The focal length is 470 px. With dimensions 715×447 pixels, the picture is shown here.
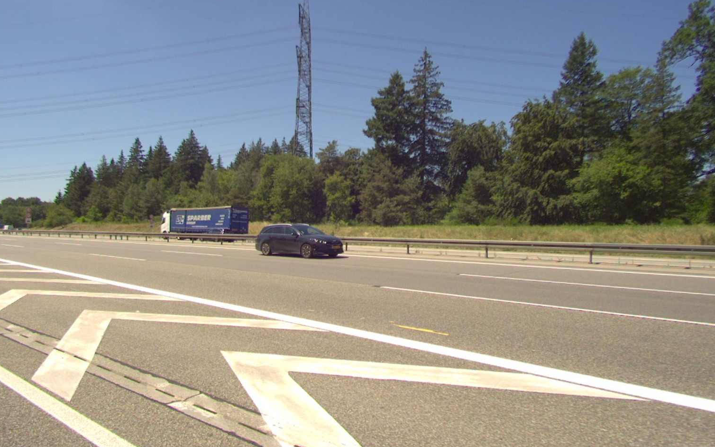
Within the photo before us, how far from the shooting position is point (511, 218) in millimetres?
63206

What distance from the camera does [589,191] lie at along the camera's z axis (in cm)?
5918

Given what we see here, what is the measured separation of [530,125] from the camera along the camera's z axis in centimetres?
6431

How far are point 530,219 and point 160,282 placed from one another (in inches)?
2166

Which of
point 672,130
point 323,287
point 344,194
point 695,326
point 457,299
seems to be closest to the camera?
point 695,326

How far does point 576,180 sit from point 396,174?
2595 centimetres

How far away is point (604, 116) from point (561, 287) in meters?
66.1

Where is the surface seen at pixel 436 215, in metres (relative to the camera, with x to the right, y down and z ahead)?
(12.46, -1.32, 77.11)

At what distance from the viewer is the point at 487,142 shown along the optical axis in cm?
7903

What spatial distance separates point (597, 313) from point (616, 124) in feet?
230

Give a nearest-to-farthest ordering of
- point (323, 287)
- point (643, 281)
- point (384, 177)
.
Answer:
point (323, 287) → point (643, 281) → point (384, 177)

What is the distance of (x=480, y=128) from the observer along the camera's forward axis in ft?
263

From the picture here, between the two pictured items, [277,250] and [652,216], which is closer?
[277,250]

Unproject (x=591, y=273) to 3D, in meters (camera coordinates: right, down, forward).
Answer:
(7.08, 1.48, 15.18)

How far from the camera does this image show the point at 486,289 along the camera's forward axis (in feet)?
37.7

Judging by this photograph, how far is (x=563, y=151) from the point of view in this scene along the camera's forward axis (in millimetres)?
61503

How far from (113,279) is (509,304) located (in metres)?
11.4

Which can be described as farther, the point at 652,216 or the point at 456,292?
the point at 652,216

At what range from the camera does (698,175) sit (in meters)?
54.1

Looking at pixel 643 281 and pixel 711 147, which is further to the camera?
pixel 711 147

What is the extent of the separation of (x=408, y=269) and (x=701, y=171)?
51.3 m

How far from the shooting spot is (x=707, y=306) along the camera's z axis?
9.05 metres

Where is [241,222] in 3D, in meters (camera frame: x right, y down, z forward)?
(-12.76, -0.08, 51.09)
